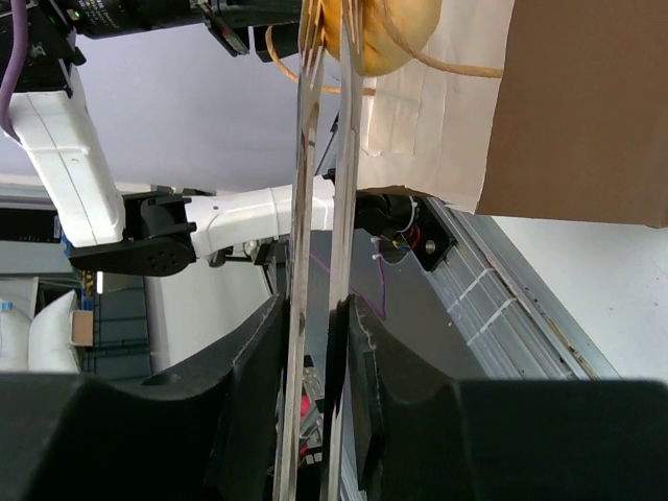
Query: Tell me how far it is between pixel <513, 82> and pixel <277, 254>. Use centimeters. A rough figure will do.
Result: 96
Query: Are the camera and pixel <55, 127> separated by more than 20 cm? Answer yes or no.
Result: Yes.
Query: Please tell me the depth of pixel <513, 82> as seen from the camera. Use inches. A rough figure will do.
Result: 8
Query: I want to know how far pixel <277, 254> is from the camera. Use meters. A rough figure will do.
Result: 1.12
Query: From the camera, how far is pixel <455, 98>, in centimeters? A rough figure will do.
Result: 22
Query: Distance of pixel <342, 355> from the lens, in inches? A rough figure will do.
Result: 5
